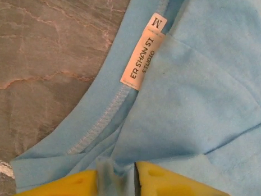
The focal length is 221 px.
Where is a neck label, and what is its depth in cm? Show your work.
Pixel: (142, 53)
Endpoints: (128, 86), (162, 16)
Size in pixels = √((162 - 128)² + (86 - 16)²) = 78 px
Physical size ≈ 5.2 cm
Distance from the camera = focal length · physical size / size in pixels = 221 · 5.2 / 78 = 14.7 cm
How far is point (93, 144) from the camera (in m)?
0.138
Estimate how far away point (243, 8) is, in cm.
14.1
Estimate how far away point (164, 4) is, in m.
0.146
